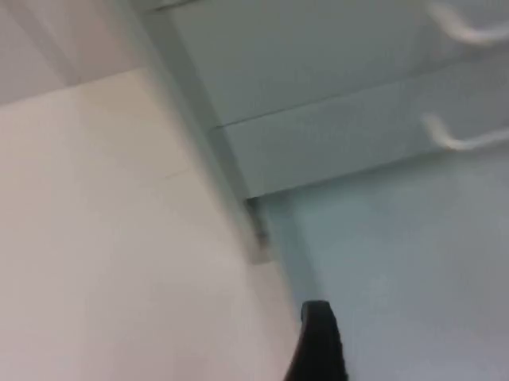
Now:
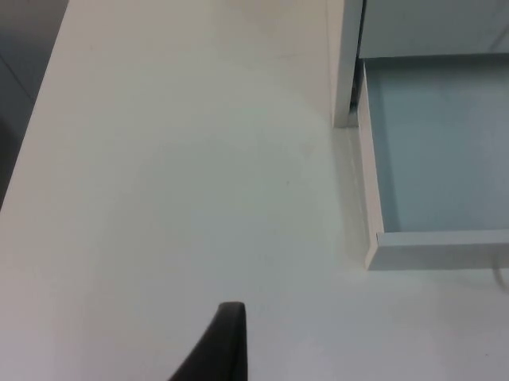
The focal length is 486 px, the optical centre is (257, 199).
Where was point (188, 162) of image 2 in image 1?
[67, 358]
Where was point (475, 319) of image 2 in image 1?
out of view
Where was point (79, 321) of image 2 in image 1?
out of view
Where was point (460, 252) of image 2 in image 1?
out of view
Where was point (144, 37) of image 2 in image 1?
[5, 185]
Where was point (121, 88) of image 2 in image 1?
out of view
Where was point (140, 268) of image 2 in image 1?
out of view
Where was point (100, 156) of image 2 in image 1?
out of view
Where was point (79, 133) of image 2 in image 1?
out of view
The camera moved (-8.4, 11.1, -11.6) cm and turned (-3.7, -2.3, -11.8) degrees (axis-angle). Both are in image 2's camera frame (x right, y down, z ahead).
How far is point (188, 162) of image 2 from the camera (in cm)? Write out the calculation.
In image 1: (67, 358)
Lens distortion: small
Without the rotation = (67, 358) rotated by (3.7, 2.3, 11.8) degrees = (68, 283)
Shift in y = 283 - 162 = 121 px
Pixels from centre = 283 - 199 = 84 px
Depth = (focal length · move down - pixels from centre · move ahead) / shift = (486 · 11.1 - 84 · (-11.6)) / 121 = (5394.6 - (-974.4)) / 121 = 6369 / 121 = 52.6 cm
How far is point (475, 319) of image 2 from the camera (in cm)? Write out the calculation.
In image 1: out of view, so can't triangulate
Depth by eye ≈ 41.6 cm
